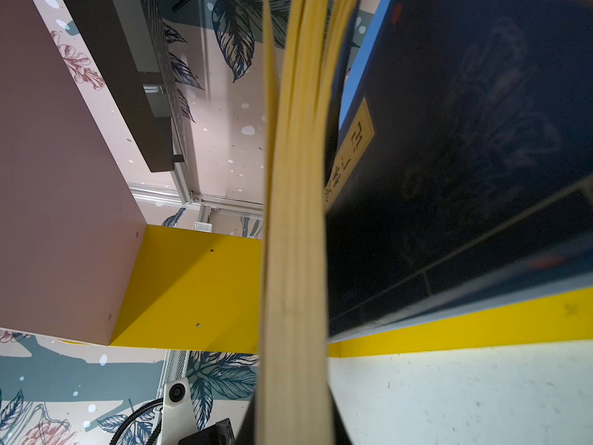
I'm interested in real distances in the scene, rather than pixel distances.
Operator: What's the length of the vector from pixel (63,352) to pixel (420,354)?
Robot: I get 34.3 inches.
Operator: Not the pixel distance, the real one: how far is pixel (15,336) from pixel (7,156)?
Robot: About 30.6 inches apart.
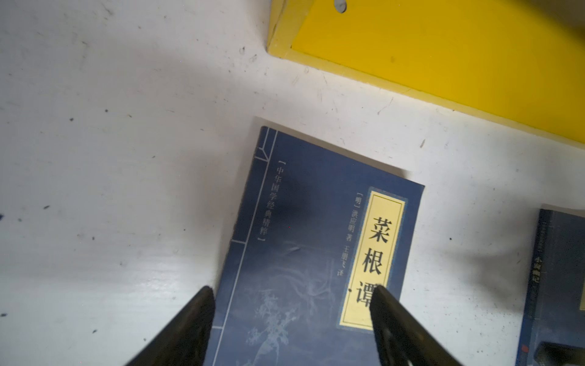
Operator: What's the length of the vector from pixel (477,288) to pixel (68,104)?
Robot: I get 13.7 inches.
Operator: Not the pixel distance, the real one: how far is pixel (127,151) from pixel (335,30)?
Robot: About 5.7 inches apart.
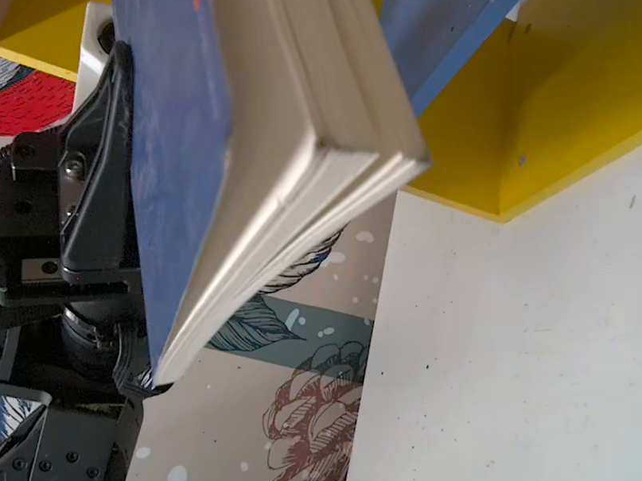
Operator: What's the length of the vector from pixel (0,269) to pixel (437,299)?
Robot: I get 16.2 inches.
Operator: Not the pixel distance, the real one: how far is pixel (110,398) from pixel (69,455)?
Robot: About 1.3 inches apart.
